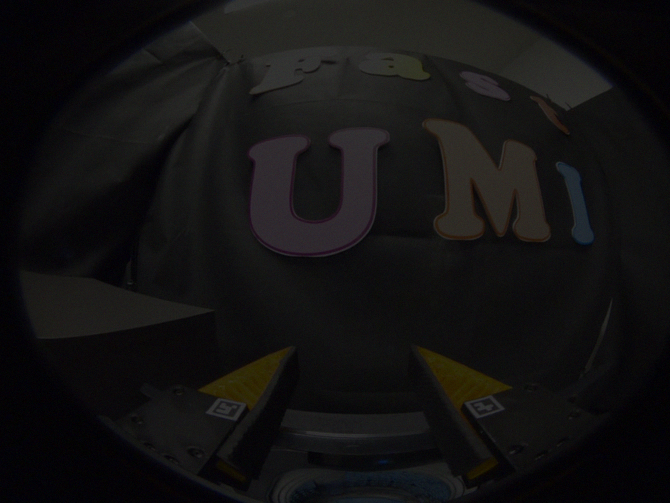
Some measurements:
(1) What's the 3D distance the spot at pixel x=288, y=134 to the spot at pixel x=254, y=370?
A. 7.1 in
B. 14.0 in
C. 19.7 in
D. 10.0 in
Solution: C.
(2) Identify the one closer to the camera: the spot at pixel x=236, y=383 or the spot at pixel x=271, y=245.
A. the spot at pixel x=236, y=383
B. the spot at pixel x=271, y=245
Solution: A.
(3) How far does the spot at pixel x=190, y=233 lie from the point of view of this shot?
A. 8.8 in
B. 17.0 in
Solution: B.
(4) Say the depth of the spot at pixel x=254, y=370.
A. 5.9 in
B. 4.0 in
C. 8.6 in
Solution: B.
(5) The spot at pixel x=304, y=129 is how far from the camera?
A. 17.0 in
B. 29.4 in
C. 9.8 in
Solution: A.
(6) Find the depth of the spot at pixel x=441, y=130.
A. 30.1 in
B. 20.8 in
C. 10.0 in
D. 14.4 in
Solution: D.
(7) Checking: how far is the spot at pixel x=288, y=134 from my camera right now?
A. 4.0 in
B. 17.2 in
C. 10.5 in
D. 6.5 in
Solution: B.
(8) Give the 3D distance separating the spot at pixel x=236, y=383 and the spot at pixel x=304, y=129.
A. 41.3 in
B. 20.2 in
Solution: B.
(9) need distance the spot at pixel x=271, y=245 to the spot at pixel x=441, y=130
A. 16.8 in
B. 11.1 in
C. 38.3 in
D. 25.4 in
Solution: A.
